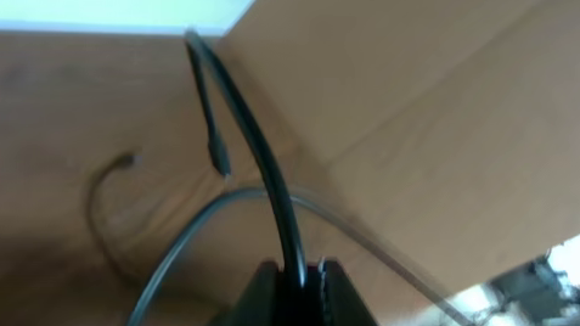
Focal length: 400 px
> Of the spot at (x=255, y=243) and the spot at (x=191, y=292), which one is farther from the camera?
the spot at (x=255, y=243)
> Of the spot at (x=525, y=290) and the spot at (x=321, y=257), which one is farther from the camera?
the spot at (x=525, y=290)
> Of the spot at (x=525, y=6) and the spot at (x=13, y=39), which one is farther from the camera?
the spot at (x=525, y=6)
